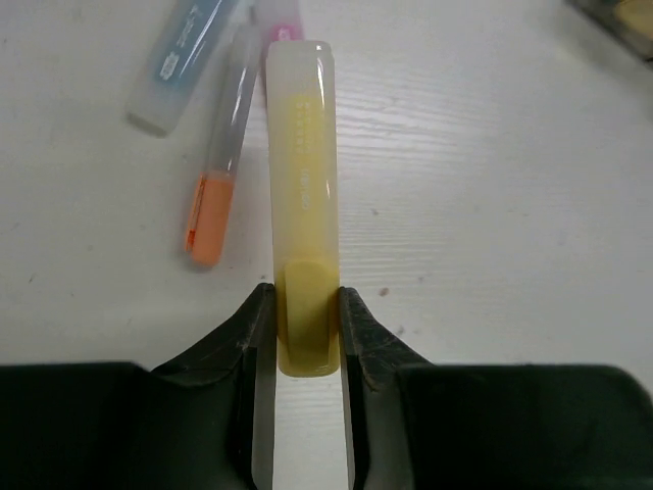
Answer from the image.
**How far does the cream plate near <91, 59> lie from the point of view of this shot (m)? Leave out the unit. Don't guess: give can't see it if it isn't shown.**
can't see it

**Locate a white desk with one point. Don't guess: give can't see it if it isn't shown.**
<490, 204>

